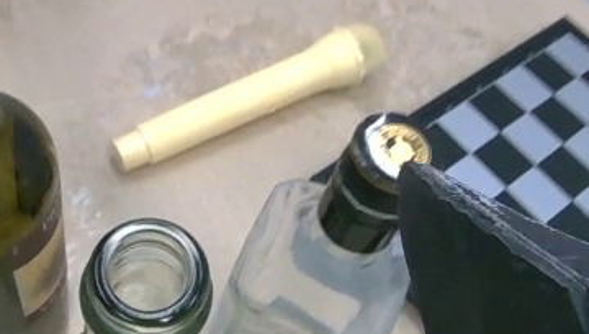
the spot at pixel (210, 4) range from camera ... 614 mm.
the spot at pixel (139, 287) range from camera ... 176 mm.
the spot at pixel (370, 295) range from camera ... 273 mm.
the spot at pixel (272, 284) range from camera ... 283 mm.
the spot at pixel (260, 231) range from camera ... 299 mm.
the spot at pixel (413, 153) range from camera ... 225 mm.
